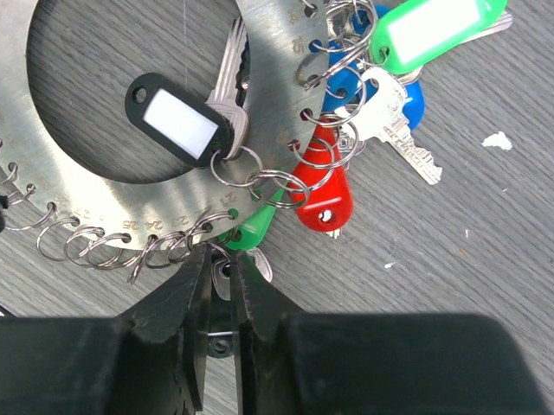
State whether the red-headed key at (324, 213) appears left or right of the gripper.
Right.
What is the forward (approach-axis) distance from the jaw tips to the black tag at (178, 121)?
~32mm.
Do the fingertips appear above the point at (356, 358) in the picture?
Yes.
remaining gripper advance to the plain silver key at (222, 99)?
~38mm.
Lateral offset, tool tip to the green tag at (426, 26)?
71mm right.
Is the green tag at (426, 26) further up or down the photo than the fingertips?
Up.
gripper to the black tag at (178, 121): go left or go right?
Left.
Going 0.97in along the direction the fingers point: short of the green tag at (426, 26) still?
Yes.
